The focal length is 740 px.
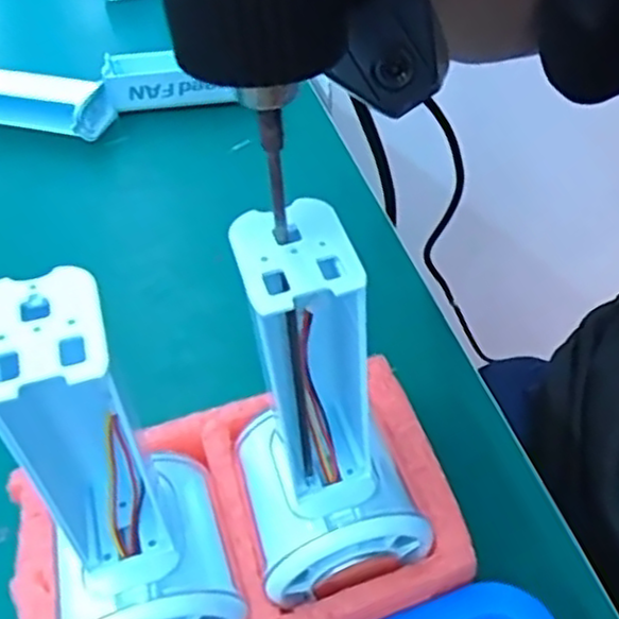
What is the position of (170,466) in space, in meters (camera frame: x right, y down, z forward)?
(-0.046, 0.052, 0.249)

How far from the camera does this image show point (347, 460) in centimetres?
23.3

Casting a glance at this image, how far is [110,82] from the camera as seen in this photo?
0.473 metres

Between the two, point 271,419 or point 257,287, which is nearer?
point 257,287

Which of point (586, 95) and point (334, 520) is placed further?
point (586, 95)

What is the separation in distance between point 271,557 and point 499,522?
10.4cm

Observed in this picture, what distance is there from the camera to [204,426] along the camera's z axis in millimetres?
279

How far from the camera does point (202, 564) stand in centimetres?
22.6

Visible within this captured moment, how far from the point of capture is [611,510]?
333 millimetres

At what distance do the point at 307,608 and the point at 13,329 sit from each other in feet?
0.437

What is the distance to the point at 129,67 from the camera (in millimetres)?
481

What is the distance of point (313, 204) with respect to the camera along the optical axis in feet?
0.581

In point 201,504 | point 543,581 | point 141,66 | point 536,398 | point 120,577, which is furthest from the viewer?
point 141,66

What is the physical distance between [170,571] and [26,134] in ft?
1.201

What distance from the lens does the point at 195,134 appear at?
0.481m

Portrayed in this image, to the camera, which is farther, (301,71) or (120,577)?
(120,577)

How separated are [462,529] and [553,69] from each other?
0.631 feet

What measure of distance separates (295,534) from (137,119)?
0.347 meters

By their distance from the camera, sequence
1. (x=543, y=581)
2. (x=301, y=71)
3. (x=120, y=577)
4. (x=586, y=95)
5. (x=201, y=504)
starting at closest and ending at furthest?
(x=301, y=71) → (x=120, y=577) → (x=201, y=504) → (x=543, y=581) → (x=586, y=95)

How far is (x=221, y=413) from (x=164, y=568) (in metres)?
0.072

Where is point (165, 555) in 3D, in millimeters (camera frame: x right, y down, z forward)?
(-42, 72, 220)

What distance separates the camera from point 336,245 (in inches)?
6.55

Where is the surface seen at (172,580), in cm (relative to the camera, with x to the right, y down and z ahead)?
(-3.9, 7.8, 21.7)
